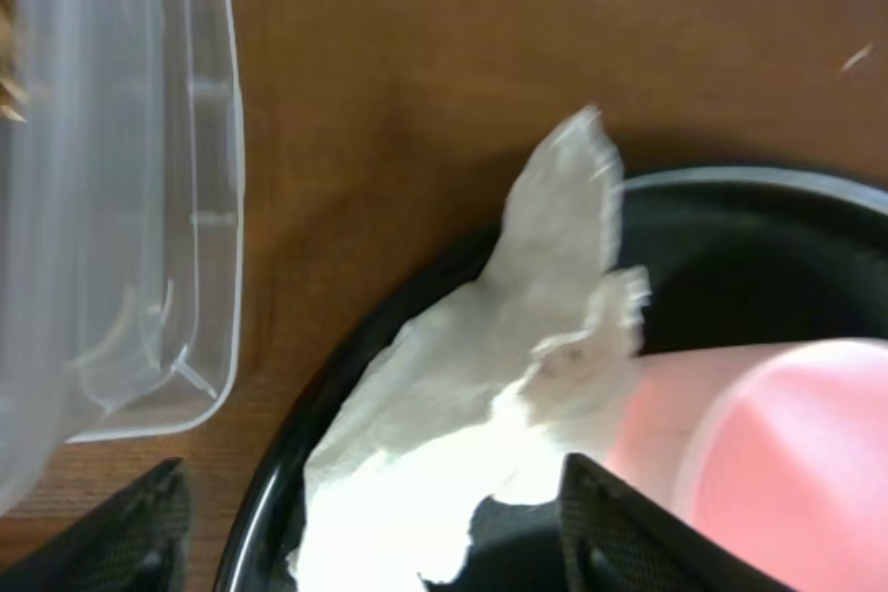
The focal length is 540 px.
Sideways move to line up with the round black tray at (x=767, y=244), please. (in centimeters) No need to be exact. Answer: right 15 centimeters
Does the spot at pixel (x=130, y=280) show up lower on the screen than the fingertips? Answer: no
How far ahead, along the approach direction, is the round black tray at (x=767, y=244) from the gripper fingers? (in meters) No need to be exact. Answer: around 0.13 meters
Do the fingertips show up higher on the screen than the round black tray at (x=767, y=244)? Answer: no
